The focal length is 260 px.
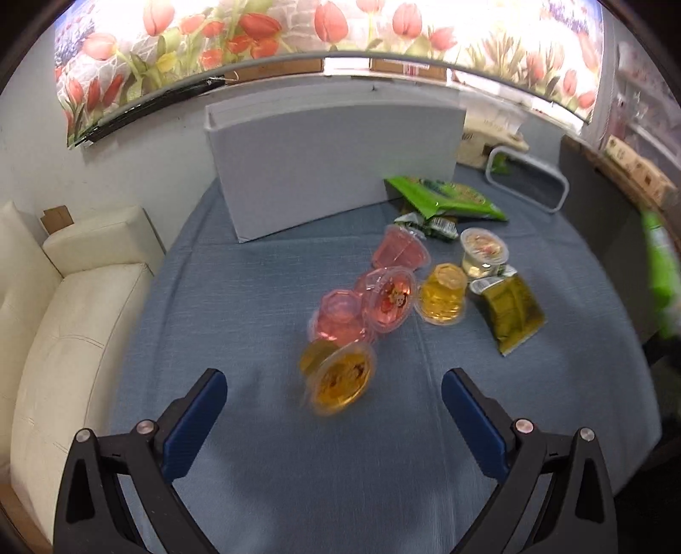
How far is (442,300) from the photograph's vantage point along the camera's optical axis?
18.3cm

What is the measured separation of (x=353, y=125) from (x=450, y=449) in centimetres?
26.1

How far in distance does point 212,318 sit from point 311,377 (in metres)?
0.108

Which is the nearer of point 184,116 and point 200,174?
point 184,116

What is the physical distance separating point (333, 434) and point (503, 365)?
0.429 feet

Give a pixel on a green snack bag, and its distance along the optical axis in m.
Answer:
(445, 196), 0.249 m

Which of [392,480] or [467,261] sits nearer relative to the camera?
[392,480]

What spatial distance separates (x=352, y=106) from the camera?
184 mm

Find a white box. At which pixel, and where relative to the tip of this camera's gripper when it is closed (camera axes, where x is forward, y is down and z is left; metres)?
[332,164], offset (0.092, -0.156, 0.003)

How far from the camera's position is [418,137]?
0.235m

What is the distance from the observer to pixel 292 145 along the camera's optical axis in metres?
0.192

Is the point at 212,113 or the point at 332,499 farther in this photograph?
the point at 212,113

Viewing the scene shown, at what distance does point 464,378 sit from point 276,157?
20.7 cm

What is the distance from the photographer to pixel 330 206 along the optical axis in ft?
0.851

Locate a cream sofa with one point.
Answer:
(72,307)

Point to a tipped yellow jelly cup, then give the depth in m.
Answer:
[340, 376], 0.137 m

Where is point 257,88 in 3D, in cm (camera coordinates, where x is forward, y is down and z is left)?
(40.6, -43.4, 16.5)

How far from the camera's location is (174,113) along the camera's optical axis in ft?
1.351

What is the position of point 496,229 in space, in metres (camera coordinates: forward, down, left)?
(0.261, -0.077, -0.190)

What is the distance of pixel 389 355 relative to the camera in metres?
0.172

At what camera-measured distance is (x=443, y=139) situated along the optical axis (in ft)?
0.815
